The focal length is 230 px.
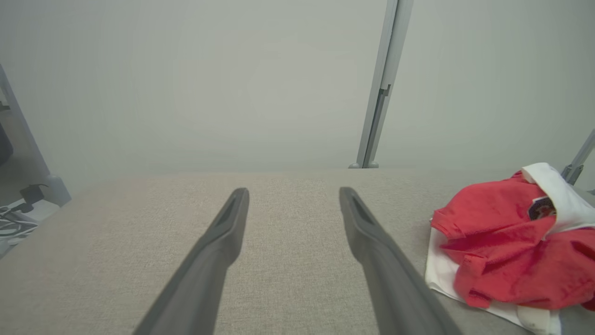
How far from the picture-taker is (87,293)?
21.1 centimetres

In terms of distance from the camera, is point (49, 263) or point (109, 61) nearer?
point (49, 263)

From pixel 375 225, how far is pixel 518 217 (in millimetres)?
285

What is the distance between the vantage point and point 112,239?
275 mm

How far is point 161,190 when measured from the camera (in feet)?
1.241

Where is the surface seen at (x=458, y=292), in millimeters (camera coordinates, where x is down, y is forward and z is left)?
(129, 222, -160)

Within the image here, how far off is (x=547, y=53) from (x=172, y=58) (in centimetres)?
113.7

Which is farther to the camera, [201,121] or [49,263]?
[201,121]

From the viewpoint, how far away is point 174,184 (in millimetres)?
399

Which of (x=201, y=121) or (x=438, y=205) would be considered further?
(x=201, y=121)

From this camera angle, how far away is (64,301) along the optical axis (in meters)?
0.203

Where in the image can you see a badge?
[539, 209]

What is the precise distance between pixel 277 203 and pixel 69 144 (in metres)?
0.662

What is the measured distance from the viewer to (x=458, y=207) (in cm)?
26.2

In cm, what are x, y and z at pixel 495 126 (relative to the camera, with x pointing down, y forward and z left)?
(-13.2, 80.1, -71.1)

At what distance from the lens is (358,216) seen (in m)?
0.083

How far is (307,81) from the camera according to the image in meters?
0.649

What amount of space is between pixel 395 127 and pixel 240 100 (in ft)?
1.677
